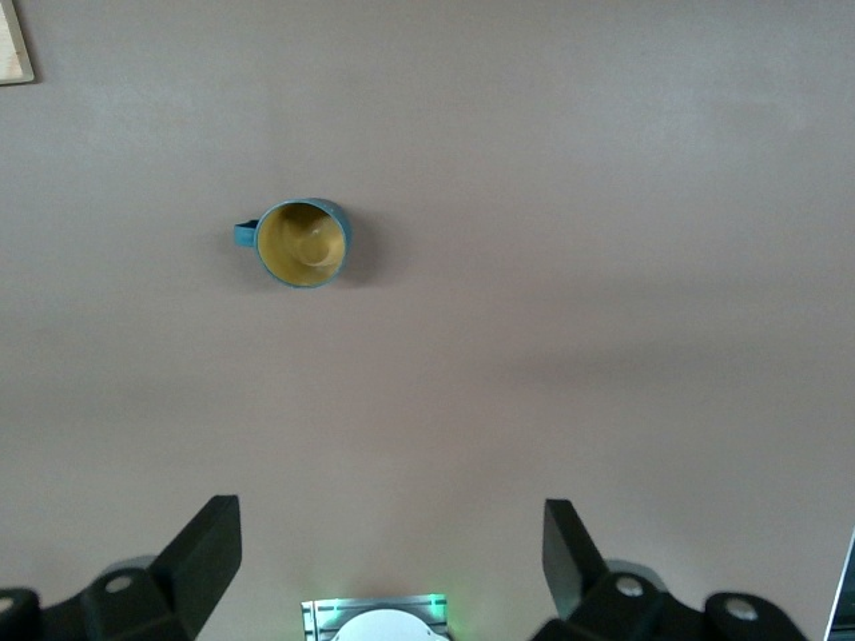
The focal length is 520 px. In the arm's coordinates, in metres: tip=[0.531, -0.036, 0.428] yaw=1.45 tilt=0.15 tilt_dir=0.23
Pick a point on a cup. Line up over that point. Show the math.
Cup: pixel (301, 239)
Where the gripper would land: (397, 279)
Offset right in the image ≈ -0.103 m
Offset up in the image ≈ 0.046 m
Image right, in the arm's axes = (cos(yaw), sin(yaw)) = (cos(1.45), sin(1.45)) = (0.121, 0.993)
Image up, in the arm's axes = (-sin(yaw), cos(yaw)) = (-0.993, 0.121)
Move = offset right · image right + offset up · image up = -0.103 · (0.121, 0.993) + 0.046 · (-0.993, 0.121) = (-0.058, -0.097) m
Target = tip + move = (0.531, -0.036) + (-0.058, -0.097) = (0.473, -0.133) m
Distance to move = √((-0.058)² + (-0.097)²) = 0.113 m
Lined up before the move (within 0.02 m)? 0.113 ≥ 0.02, so no
